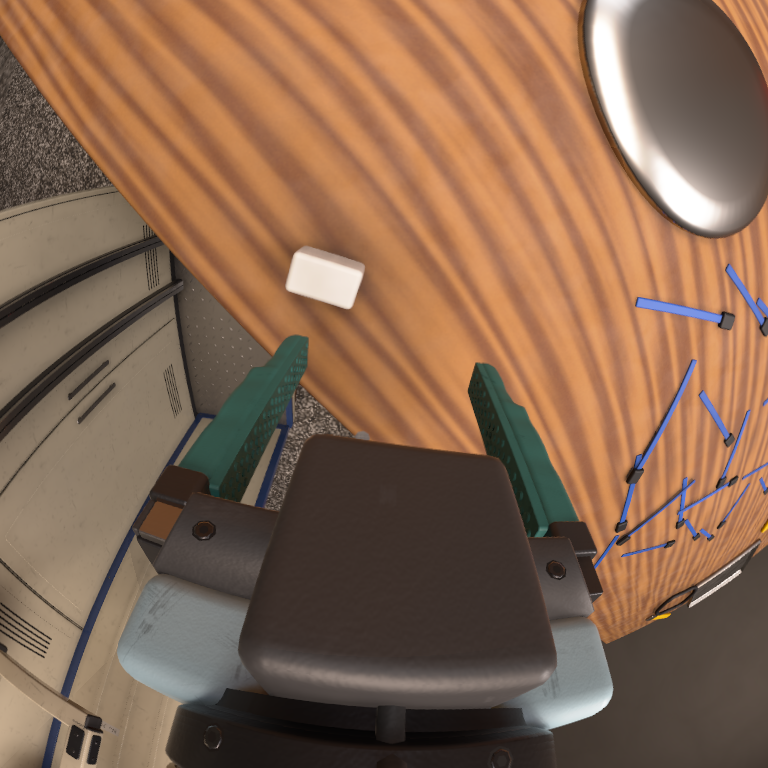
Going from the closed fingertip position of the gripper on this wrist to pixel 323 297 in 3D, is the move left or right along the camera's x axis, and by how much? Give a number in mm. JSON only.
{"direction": "left", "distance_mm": 45}

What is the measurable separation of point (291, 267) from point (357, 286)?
4.7cm

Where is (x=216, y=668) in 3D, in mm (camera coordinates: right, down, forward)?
(-23, 39, 33)

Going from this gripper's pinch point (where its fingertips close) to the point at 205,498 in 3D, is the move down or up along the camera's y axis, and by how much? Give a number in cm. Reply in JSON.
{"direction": "down", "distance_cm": 3.2}

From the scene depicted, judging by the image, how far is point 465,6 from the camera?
135mm

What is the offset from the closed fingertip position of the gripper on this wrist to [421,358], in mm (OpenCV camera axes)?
(28, -12, 122)

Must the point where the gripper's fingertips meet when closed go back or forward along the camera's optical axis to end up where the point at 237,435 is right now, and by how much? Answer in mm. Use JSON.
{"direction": "back", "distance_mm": 74}

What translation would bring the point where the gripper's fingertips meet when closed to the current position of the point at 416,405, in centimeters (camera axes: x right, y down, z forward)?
(2.7, 2.9, 14.8)

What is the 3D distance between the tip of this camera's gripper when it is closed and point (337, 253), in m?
0.121

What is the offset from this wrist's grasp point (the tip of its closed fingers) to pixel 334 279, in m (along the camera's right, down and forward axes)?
(-0.036, -0.060, 0.056)

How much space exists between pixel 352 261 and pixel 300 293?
0.145ft

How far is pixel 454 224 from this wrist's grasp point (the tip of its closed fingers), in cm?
13.2

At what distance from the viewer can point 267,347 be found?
286mm

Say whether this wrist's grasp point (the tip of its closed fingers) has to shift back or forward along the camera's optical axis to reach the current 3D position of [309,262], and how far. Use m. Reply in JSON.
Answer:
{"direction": "forward", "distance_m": 0.050}

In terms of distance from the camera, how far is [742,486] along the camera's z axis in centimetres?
43.4

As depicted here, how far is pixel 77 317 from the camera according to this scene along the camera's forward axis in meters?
0.455

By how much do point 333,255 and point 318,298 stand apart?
0.034 m

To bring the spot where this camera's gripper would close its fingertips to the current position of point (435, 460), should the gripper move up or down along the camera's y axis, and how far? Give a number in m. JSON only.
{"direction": "down", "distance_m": 0.021}

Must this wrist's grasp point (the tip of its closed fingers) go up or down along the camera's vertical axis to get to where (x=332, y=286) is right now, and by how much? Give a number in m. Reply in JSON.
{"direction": "up", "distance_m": 0.056}

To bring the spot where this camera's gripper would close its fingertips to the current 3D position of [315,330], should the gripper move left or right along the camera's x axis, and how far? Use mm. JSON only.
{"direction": "left", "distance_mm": 59}
